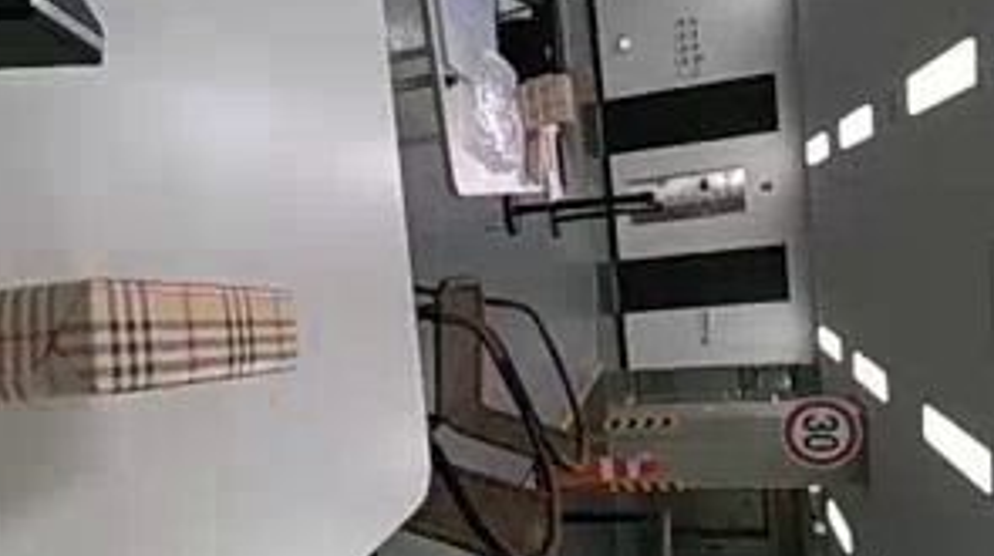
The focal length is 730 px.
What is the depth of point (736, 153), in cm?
953.5
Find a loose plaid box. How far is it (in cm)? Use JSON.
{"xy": [176, 335], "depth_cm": 21.7}
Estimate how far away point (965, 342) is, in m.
4.523
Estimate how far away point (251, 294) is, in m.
0.255
